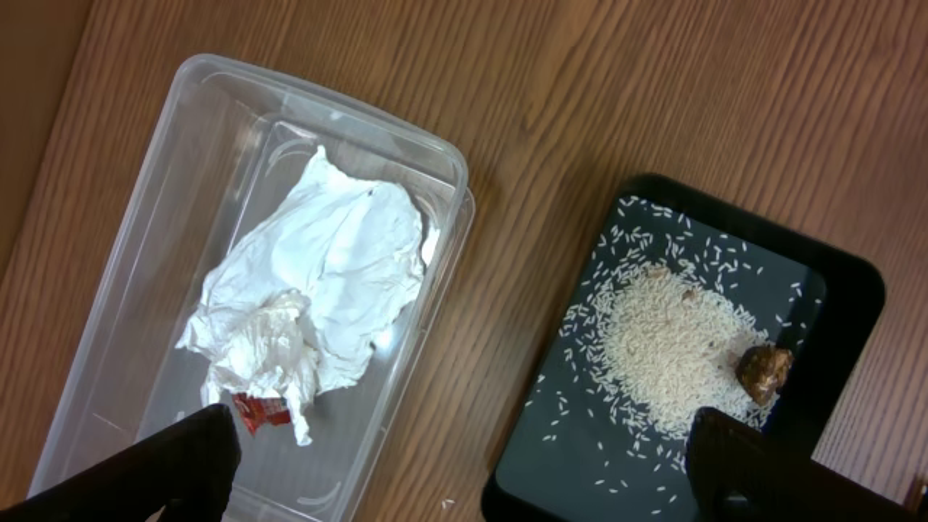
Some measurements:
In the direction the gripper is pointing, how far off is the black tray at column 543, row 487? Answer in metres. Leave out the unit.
0.19
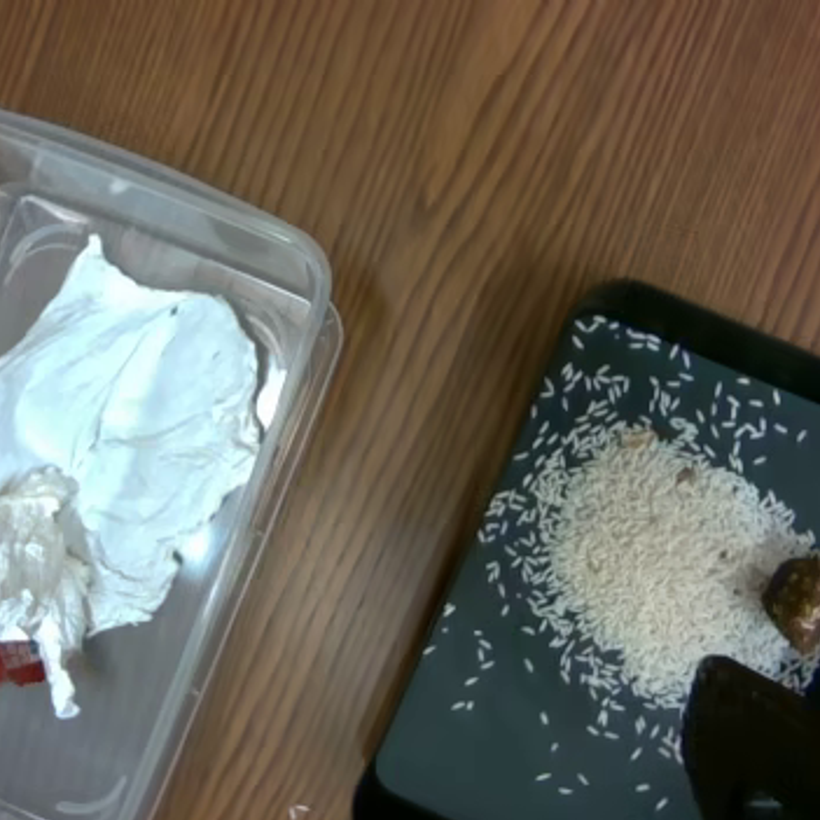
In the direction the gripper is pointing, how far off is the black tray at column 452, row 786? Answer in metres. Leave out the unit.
0.19
